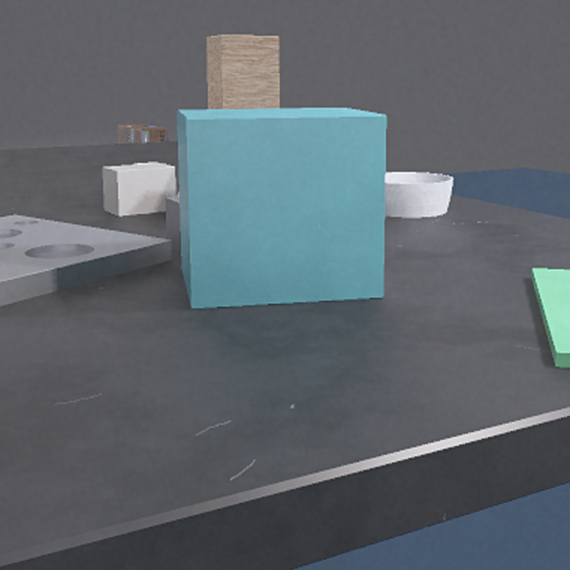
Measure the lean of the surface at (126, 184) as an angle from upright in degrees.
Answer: 1
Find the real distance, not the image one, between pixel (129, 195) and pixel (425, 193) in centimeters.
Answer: 24.6
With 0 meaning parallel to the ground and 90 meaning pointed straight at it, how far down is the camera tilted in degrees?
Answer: 15
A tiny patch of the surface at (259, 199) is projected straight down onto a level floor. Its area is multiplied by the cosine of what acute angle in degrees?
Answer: 90
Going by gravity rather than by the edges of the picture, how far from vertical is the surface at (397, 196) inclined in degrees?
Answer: 9
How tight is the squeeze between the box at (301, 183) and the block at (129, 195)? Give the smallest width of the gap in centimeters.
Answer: 20.1
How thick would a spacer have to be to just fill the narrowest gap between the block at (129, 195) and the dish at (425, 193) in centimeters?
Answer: 16.2
